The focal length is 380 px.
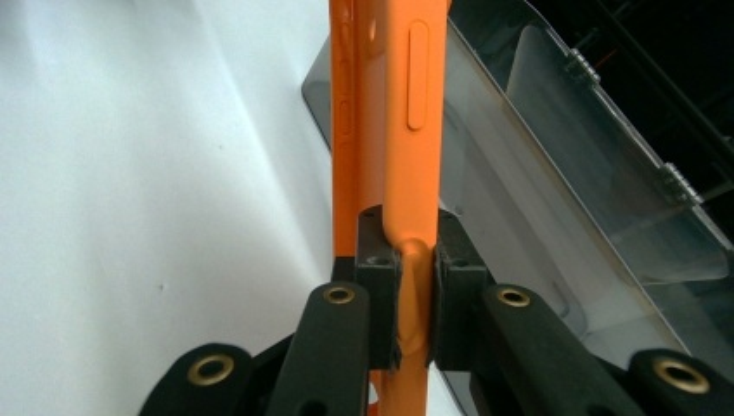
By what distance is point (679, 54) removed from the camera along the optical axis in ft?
4.394

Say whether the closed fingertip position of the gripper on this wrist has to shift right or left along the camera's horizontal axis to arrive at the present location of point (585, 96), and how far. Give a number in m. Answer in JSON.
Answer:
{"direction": "right", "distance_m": 0.151}

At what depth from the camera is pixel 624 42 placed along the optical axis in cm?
103.4

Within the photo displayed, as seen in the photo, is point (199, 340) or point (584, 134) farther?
point (584, 134)

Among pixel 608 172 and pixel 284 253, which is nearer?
pixel 284 253

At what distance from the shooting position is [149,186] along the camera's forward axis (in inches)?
5.89

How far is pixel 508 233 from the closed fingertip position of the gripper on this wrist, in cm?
19.3

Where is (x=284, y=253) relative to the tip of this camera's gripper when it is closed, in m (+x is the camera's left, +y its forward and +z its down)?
(0.045, 0.054, 0.014)

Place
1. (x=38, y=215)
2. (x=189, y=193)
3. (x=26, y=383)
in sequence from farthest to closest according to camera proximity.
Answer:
(x=189, y=193)
(x=38, y=215)
(x=26, y=383)

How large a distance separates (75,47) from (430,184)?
0.180 metres

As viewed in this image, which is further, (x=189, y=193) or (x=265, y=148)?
(x=265, y=148)

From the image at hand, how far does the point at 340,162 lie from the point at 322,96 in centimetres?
10.8

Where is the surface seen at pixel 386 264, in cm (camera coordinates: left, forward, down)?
(-0.4, 7.5, 1.1)

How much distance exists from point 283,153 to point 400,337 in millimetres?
140

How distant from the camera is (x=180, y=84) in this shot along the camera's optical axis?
7.34 inches

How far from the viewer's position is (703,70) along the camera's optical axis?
1264mm

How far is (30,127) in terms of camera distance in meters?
0.137

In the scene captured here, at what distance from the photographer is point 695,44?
4.307 ft

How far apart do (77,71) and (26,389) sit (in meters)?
0.126

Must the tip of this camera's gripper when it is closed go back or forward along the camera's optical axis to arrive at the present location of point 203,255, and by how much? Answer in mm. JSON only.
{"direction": "forward", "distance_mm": 34}

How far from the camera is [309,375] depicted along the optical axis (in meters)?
0.051

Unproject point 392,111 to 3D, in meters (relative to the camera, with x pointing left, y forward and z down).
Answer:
(-0.005, 0.072, -0.018)

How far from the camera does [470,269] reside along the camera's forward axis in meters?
0.072

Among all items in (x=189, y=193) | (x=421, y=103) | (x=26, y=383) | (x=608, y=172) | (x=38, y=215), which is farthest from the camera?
(x=608, y=172)

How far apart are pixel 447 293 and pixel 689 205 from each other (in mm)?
248

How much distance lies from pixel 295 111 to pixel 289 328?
0.416ft

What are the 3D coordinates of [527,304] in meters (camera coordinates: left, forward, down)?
(-0.029, 0.067, 0.017)
